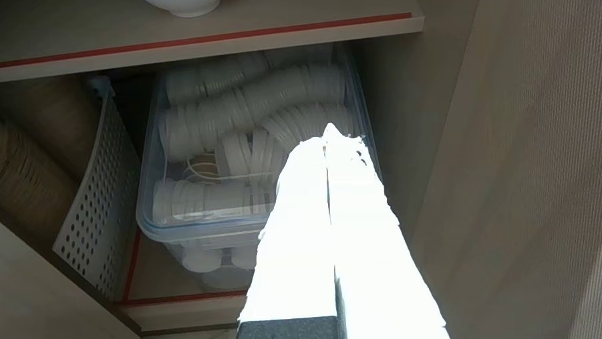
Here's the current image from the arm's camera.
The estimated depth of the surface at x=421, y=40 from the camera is 39.2 centimeters.
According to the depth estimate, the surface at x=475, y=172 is 31.8 centimeters from the camera.
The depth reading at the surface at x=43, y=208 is 53.9 centimeters.
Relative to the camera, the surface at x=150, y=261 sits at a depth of 72.1 centimeters.
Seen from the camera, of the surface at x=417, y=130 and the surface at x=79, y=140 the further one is the surface at x=79, y=140.
